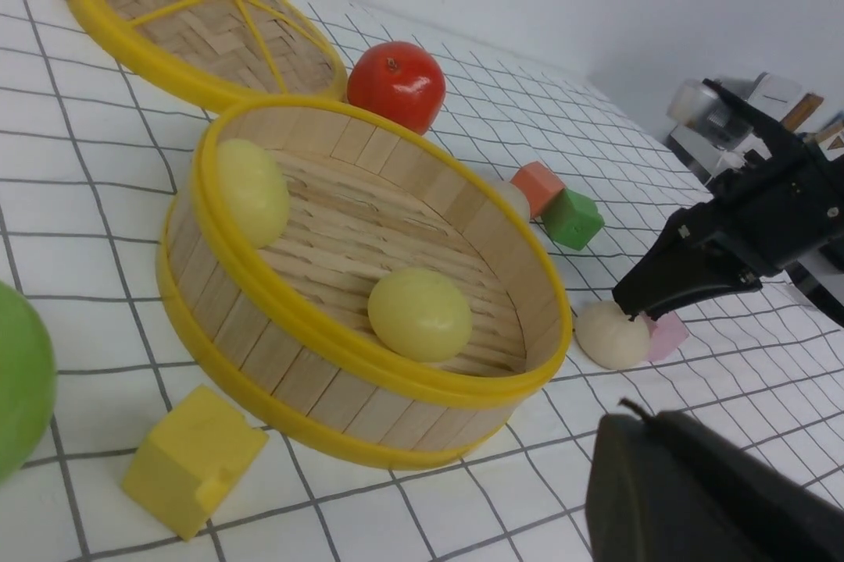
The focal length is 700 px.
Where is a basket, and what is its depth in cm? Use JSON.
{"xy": [394, 209], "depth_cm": 45.3}
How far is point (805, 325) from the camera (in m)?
0.763
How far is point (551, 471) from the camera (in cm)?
40.1
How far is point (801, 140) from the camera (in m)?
0.408
